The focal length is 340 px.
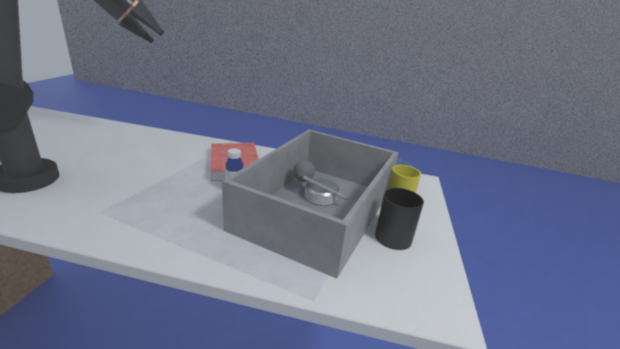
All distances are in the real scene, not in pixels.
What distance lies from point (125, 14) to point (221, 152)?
406 mm

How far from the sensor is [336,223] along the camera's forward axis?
0.566 meters

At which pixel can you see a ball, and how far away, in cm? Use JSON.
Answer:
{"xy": [304, 170], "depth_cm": 83.3}

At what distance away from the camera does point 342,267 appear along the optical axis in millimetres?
632

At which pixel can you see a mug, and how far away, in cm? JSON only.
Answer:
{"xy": [398, 218], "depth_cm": 67.0}

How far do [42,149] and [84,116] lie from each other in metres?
0.301

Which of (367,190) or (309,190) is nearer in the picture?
(367,190)

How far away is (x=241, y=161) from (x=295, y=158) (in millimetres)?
158

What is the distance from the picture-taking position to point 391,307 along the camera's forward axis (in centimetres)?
56.7

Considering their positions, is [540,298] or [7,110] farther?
[540,298]

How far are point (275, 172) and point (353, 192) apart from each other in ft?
0.719

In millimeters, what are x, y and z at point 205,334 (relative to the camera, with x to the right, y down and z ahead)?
(-465, 711, 1489)

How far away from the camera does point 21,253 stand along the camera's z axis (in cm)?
152.0

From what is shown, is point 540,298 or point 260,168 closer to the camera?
point 260,168

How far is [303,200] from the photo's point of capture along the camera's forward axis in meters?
0.839

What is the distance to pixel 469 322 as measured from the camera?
55.4cm

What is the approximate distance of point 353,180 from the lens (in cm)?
94.8

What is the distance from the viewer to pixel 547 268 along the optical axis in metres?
2.118

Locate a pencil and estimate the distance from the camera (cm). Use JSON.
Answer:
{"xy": [322, 186], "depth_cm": 81.5}

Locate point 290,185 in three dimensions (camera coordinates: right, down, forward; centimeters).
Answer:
(-5.1, 2.9, 90.2)
